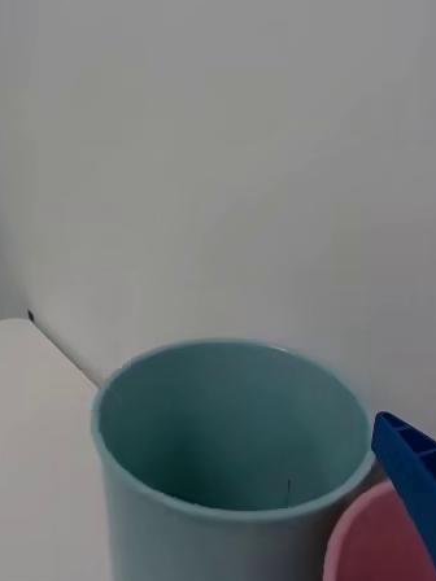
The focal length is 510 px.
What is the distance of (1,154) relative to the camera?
2.589 feet

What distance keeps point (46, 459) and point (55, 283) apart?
0.903 feet

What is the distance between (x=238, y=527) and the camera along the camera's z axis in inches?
9.03

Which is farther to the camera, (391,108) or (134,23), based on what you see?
(134,23)

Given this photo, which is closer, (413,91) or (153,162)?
(413,91)

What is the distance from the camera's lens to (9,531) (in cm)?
46.3

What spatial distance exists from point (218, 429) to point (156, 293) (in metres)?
0.17

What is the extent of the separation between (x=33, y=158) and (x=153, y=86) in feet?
1.06

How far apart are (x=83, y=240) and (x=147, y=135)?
0.21 m

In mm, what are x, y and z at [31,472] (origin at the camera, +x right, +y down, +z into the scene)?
(-200, 196, 533)

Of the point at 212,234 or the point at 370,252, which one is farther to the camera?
the point at 212,234

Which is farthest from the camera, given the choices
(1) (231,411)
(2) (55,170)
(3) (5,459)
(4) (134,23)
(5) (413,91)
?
(2) (55,170)

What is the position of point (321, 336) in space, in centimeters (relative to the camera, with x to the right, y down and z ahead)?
(7.1, 3.2, 36.2)

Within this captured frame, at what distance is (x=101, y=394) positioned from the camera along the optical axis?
30.5 centimetres

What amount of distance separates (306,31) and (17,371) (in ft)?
1.92

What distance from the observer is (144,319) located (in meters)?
0.55

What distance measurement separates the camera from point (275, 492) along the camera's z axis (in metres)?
0.39

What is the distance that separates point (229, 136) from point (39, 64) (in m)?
0.36

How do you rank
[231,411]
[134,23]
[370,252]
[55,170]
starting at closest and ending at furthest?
1. [370,252]
2. [231,411]
3. [134,23]
4. [55,170]

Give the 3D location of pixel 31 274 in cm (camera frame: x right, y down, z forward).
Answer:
(-30.1, -2.6, 80.5)

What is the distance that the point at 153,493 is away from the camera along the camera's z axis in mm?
239

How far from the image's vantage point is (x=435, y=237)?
0.28 m

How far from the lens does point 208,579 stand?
0.811 ft
